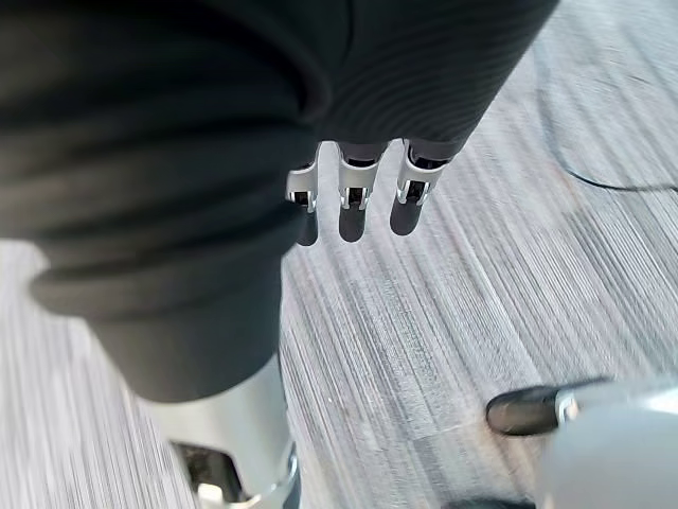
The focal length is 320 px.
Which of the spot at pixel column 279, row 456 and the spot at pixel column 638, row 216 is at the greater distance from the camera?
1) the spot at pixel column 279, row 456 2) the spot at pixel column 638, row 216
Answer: 2)
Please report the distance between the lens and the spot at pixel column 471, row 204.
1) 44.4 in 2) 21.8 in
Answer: 2)
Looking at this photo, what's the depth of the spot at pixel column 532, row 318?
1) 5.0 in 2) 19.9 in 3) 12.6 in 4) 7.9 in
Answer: 2)
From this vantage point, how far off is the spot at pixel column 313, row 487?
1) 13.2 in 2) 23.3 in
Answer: 2)
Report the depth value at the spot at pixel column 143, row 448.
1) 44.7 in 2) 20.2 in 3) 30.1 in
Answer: 3)
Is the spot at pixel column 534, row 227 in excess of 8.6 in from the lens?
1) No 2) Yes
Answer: 2)
